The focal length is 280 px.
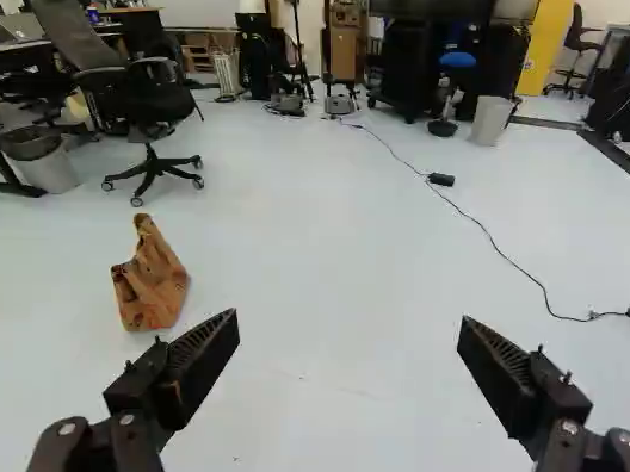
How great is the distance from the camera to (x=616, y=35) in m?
3.606

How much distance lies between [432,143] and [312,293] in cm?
225.8

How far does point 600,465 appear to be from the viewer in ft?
0.270

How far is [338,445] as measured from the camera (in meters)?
0.809

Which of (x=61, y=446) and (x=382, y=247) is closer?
(x=61, y=446)

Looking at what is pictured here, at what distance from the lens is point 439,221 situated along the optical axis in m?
1.716

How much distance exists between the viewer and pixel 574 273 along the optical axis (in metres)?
1.283

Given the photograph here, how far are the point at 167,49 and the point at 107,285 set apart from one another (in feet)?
8.856

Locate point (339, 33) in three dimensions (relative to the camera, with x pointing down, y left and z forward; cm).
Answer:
(-316.7, -39.8, 468.0)

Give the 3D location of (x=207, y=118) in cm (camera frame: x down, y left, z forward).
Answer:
(-136.7, 125.1, 361.7)

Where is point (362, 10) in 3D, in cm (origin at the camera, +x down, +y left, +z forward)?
(-351.2, -74.5, 460.7)

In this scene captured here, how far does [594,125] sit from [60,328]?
4.955m

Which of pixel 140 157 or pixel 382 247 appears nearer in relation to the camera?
pixel 382 247

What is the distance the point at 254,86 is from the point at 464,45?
8.949ft

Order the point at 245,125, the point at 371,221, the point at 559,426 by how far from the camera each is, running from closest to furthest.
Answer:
the point at 559,426 < the point at 371,221 < the point at 245,125

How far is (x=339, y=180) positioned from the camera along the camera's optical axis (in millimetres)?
2228

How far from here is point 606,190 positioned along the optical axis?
1.947 m

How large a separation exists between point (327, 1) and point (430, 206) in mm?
2753

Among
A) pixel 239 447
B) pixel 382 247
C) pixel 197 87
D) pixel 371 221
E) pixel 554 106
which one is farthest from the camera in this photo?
pixel 197 87

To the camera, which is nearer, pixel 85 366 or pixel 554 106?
pixel 85 366

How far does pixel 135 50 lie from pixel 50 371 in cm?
328.2

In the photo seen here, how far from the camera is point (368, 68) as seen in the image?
5.026m

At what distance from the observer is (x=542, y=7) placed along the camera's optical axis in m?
3.527
